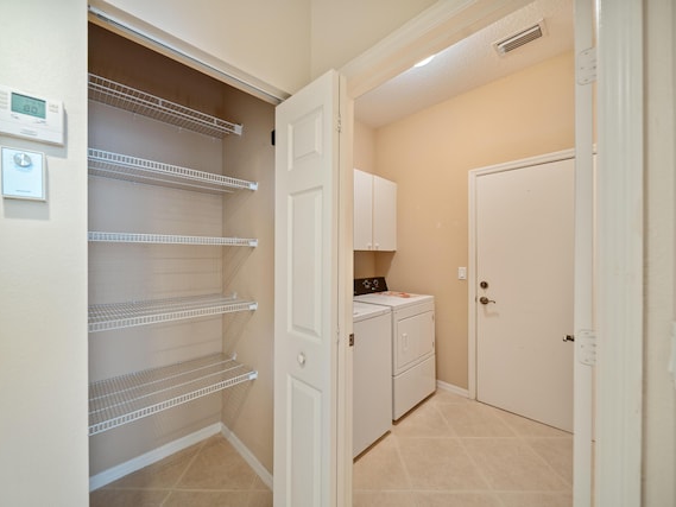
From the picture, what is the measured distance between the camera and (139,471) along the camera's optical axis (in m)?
1.72

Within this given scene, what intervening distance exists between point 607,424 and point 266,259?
4.95ft

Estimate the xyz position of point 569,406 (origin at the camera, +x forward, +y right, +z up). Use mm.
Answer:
(2204, 1826, -1210)

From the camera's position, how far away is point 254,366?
1.77 m

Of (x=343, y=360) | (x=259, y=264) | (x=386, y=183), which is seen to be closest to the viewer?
(x=343, y=360)

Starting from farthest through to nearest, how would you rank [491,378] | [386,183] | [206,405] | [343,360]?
1. [386,183]
2. [491,378]
3. [206,405]
4. [343,360]

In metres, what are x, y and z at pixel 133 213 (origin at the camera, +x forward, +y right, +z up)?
(1.69, -1.27, 0.25)

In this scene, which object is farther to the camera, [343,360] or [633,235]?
[343,360]

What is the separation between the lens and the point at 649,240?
1.89 ft

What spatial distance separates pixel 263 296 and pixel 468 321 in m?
2.06

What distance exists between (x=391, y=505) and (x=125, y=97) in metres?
2.67

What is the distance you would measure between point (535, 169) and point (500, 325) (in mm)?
1408

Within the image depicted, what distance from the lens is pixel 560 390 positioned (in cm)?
226

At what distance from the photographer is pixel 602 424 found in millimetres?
619

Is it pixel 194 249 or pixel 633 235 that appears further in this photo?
pixel 194 249

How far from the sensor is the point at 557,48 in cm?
217

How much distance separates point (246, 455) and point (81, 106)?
2.08 meters

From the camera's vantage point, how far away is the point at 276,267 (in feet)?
4.57

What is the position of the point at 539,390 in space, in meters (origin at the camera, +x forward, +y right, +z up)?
(2.35, 1.70, -1.15)

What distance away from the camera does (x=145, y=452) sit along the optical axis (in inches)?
69.7

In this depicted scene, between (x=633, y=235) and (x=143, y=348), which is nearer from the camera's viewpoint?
(x=633, y=235)

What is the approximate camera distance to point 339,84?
118 cm

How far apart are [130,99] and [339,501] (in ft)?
7.15
